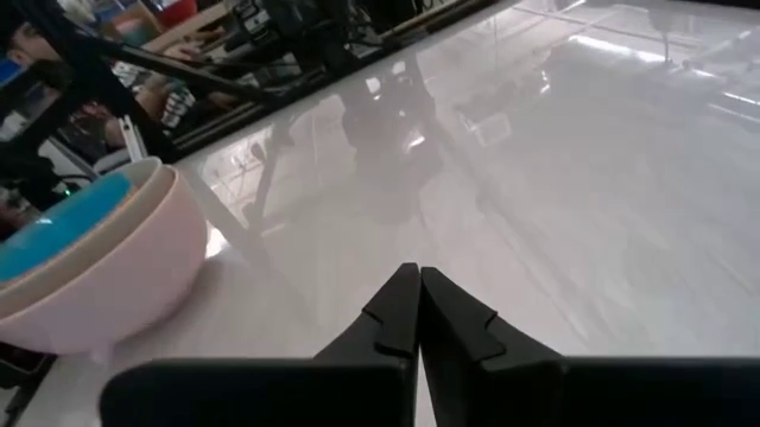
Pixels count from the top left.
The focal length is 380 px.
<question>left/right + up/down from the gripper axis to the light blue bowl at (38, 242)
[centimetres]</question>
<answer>Left 32 cm, then down 9 cm.</answer>
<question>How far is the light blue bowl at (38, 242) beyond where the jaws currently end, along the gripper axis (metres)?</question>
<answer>0.21 m.</answer>
